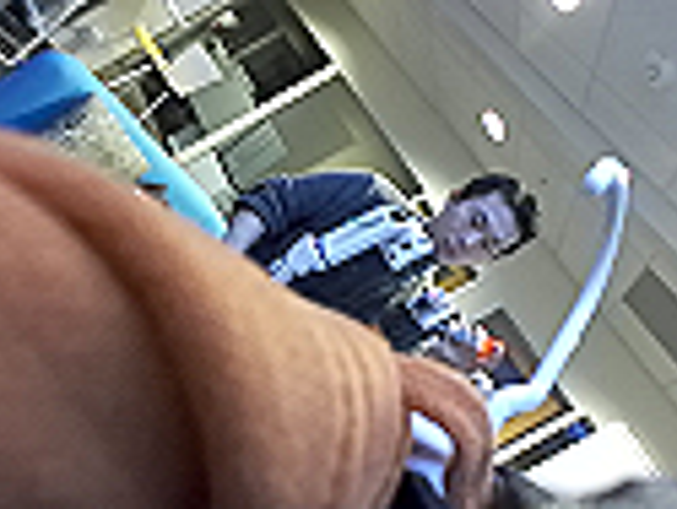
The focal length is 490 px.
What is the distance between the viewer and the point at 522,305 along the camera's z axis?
3.51 metres

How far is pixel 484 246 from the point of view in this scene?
103.4 centimetres

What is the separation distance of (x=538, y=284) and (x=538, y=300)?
0.12 m

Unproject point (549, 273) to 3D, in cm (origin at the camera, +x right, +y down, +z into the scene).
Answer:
(157.3, 14.2, 358.4)

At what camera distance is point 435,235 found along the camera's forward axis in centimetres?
107.0

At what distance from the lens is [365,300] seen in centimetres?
106.0

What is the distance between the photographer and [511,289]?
355.4cm

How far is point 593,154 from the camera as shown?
262.4cm

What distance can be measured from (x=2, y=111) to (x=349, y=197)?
1.17m

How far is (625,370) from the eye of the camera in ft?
10.90

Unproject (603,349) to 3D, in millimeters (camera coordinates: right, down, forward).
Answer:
(1872, 669, 3368)

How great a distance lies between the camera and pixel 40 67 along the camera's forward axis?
59.13 inches

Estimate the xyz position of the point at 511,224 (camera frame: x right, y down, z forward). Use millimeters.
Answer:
(366, -63, 1022)

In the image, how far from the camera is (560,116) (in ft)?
8.74
